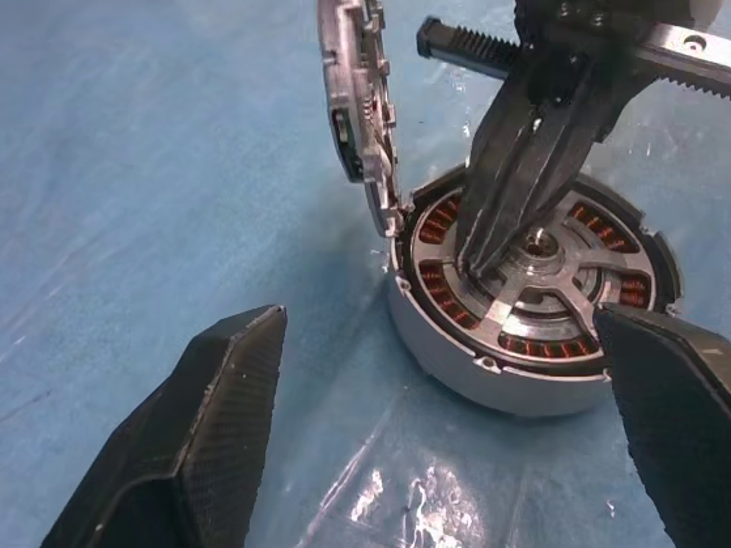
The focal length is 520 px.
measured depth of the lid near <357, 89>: 10.5 centimetres
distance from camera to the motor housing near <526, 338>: 14.8 centimetres
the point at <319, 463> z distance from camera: 15.1 centimetres
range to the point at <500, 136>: 14.3 centimetres
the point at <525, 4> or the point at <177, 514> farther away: the point at <525, 4>
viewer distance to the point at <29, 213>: 21.1 centimetres
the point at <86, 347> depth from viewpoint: 17.3 centimetres
